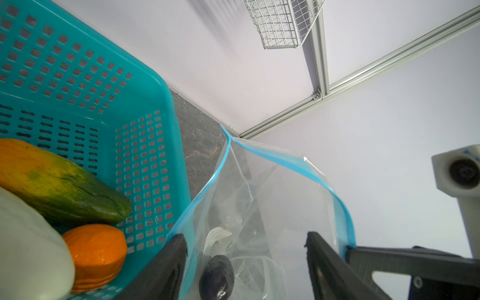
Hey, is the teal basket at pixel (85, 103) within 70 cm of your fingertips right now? yes
